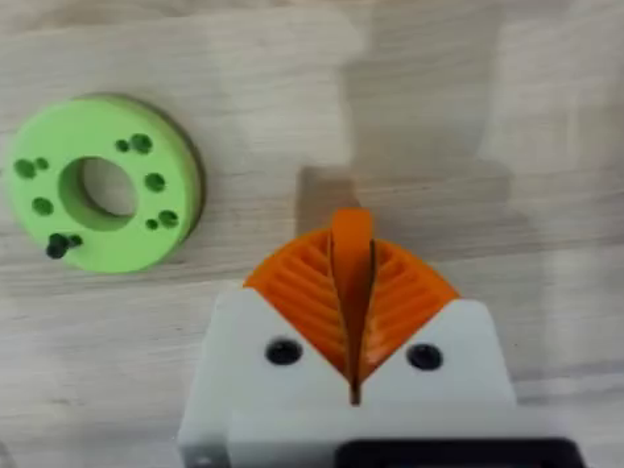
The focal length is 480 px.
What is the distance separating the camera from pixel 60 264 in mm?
281

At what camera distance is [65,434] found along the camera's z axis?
32.7 centimetres

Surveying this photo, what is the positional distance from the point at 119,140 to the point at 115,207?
46 millimetres

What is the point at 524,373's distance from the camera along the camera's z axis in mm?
296

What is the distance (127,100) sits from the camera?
239mm

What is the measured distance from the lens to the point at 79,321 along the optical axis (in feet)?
0.966

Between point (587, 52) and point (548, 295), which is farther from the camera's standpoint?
point (548, 295)

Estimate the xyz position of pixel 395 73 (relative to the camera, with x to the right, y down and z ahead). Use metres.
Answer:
(0.041, -0.079, 0.234)

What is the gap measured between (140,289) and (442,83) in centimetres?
20.1

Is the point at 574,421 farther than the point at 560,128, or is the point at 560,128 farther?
the point at 574,421

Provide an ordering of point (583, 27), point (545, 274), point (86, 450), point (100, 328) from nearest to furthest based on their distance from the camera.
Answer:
point (583, 27) < point (545, 274) < point (100, 328) < point (86, 450)

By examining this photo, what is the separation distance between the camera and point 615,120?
0.237m

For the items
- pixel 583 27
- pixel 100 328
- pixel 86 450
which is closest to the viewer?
pixel 583 27

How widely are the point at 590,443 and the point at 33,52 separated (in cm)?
40.2

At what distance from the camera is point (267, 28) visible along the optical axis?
230mm

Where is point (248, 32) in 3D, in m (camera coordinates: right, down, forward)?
(-0.030, -0.096, 0.231)

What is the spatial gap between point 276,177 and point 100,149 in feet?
0.277

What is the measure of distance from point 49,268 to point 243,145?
5.25 inches

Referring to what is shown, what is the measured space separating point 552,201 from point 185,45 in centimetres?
20.5

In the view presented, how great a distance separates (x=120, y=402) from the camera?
0.316 meters

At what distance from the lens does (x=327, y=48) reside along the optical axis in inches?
9.12

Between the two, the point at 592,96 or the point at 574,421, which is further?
the point at 574,421

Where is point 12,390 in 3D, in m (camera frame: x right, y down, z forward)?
(-0.186, 0.098, 0.316)
